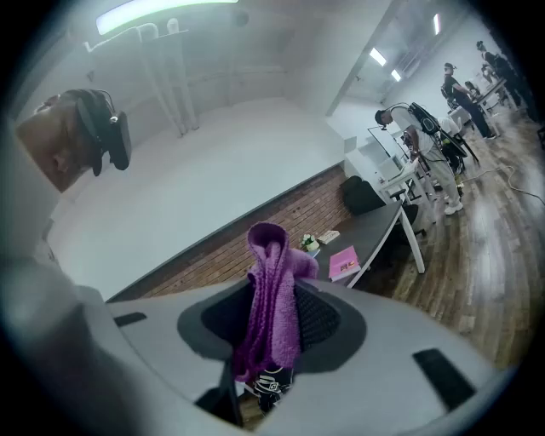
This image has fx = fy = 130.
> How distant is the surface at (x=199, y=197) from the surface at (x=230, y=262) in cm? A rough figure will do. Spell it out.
seventy centimetres
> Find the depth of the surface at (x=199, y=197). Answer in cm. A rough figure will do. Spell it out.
one hundred fourteen centimetres
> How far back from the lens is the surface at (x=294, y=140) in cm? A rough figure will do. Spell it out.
one hundred fifty-nine centimetres
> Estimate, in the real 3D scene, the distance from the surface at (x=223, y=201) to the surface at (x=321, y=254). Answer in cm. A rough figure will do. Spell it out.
one hundred centimetres
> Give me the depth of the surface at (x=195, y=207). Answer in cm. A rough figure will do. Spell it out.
one hundred eleven centimetres
